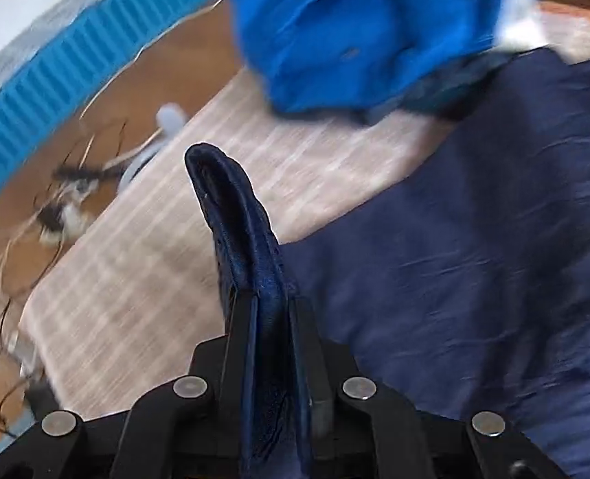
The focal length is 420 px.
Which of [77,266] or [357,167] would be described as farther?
[77,266]

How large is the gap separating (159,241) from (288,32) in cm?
22.9

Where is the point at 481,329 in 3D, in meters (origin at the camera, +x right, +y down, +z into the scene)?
(0.104, 0.052, 0.218)

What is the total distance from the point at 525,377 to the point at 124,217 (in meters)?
0.41

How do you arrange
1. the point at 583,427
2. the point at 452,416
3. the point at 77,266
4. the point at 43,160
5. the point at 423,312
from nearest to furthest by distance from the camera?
1. the point at 583,427
2. the point at 452,416
3. the point at 423,312
4. the point at 77,266
5. the point at 43,160

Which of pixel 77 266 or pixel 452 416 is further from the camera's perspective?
pixel 77 266

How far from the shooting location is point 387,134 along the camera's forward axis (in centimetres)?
34.0

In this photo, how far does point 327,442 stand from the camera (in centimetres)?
7.4

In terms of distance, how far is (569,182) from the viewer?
0.21m

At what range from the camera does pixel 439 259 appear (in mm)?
257

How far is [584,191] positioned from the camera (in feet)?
0.66

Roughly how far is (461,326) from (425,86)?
0.631ft

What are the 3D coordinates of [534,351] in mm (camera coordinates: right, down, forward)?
(123, 60, 189)

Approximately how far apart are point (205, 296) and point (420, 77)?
233 mm

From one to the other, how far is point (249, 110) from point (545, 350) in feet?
1.27

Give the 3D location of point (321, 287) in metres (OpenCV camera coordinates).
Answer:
(0.018, 0.032, 0.282)

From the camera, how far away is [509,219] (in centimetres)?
23.2

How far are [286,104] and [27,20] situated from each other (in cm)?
236.6

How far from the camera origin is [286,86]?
344mm

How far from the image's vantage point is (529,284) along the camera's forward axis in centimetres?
20.7

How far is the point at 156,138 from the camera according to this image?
3.542 feet

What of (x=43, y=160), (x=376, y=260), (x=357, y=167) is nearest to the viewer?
(x=376, y=260)
